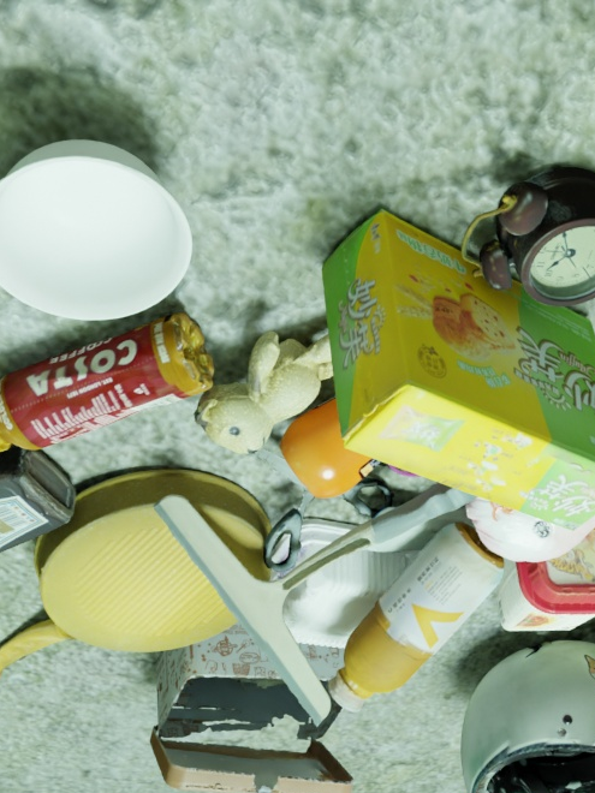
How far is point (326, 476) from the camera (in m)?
0.890
